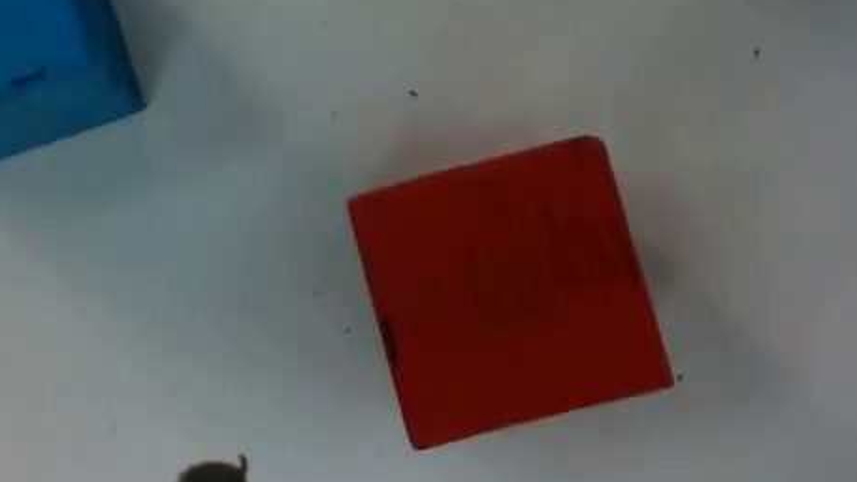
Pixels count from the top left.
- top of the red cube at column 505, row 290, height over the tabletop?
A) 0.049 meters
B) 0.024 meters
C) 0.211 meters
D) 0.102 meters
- A
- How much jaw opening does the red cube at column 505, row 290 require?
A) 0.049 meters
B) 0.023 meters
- A
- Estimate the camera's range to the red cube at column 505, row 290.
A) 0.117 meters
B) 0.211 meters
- B
